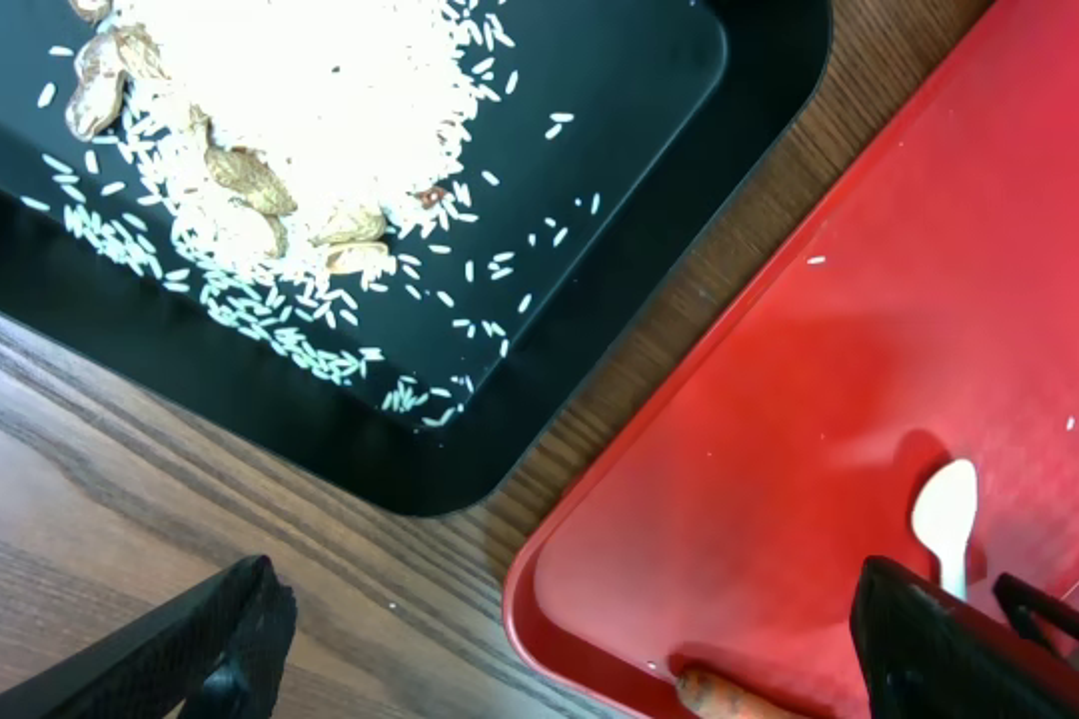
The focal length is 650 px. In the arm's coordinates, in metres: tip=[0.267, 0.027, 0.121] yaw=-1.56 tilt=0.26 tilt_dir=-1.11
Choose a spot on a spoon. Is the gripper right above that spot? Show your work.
Spoon: at (946, 522)
Spot straight below the gripper: (479, 333)
Offset right in the picture ≈ 0.210 m
Offset up in the picture ≈ -0.105 m
Picture right, in the arm's axes = (cos(yaw), sin(yaw)) = (cos(-1.56), sin(-1.56)) = (0.011, -1.000)
Picture up, in the arm's axes = (-sin(yaw), cos(yaw)) = (1.000, 0.011)
Move = offset right · picture right + offset up · picture up = 0.210 · (0.011, -1.000) + (-0.105) · (1.000, 0.011) = (-0.103, -0.211) m
Target = tip + move = (0.267, 0.027) + (-0.103, -0.211) = (0.164, -0.184) m
Length of the move = √((-0.103)² + (-0.211)²) = 0.235 m
Lined up (within 0.02 m)? 0.235 ≥ 0.02, so no
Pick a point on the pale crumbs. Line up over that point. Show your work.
Pale crumbs: at (274, 120)
Spot straight below the gripper: (479, 333)
Offset right in the picture ≈ -0.052 m
Offset up in the picture ≈ 0.066 m
Picture right, in the arm's axes = (cos(yaw), sin(yaw)) = (cos(-1.56), sin(-1.56)) = (0.011, -1.000)
Picture up, in the arm's axes = (-sin(yaw), cos(yaw)) = (1.000, 0.011)
Move = offset right · picture right + offset up · picture up = -0.052 · (0.011, -1.000) + 0.066 · (1.000, 0.011) = (0.065, 0.053) m
Target = tip + move = (0.267, 0.027) + (0.065, 0.053) = (0.332, 0.080) m
Length of the move = √(0.065² + 0.053²) = 0.084 m
Lined up before moving (within 0.02 m)? 0.084 ≥ 0.02, so no
